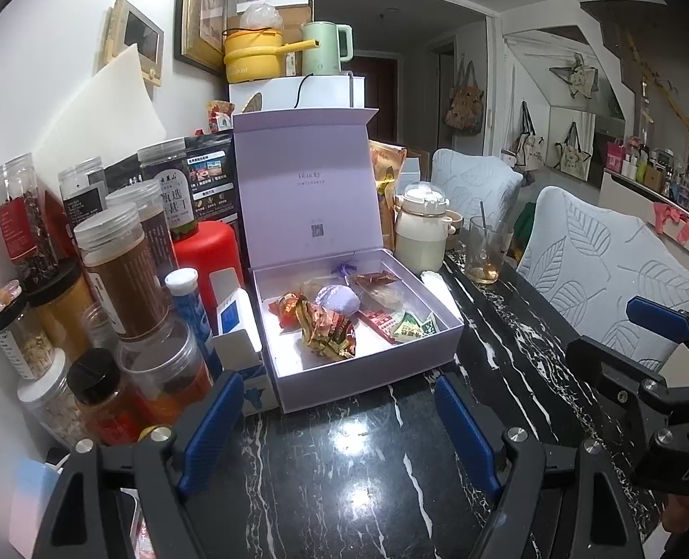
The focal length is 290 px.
Range to point (559, 372)? Report lengths in mm. Point (559, 372) has a depth from the camera of 316 mm.
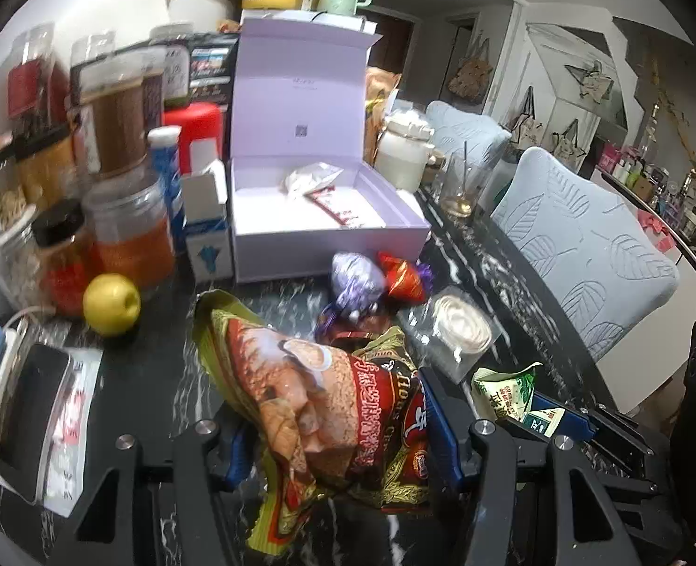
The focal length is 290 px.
Range to point (286, 424)? Report lengths in mm. Point (286, 424) has a depth from the camera of 59 mm.
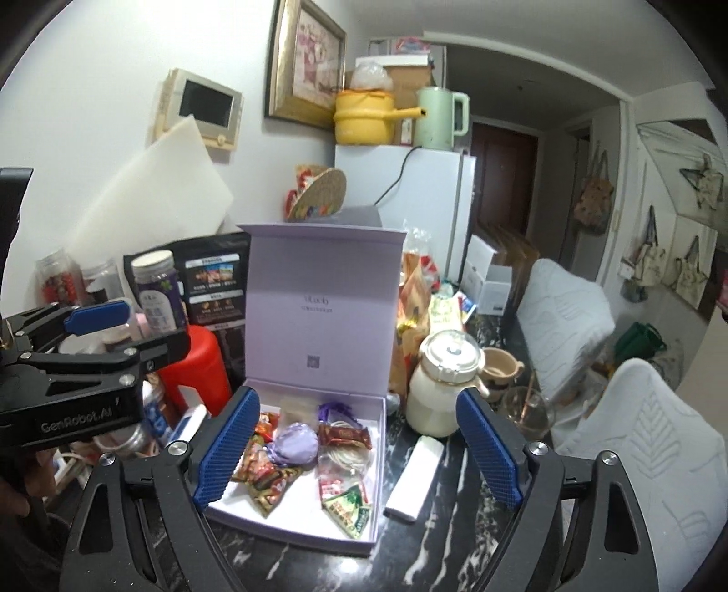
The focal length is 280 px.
Range to point (330, 501)? Report lengths in mm. Point (330, 501) has a depth from the camera of 282 mm.
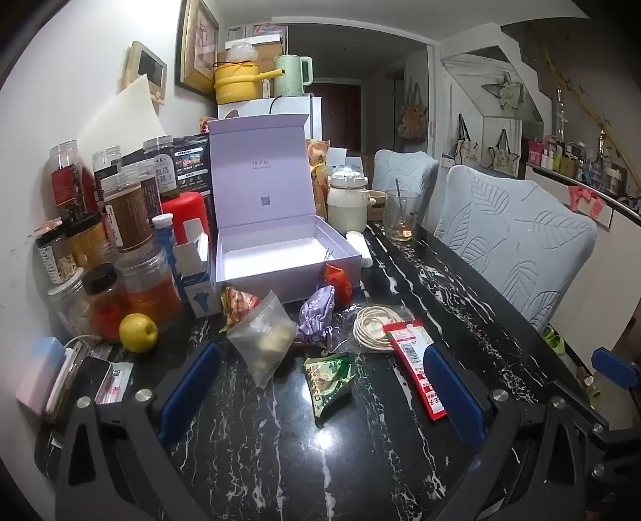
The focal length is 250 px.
Range to point (241, 125)? Report lengths in mm. Point (241, 125) has a depth from the camera of 452 mm.
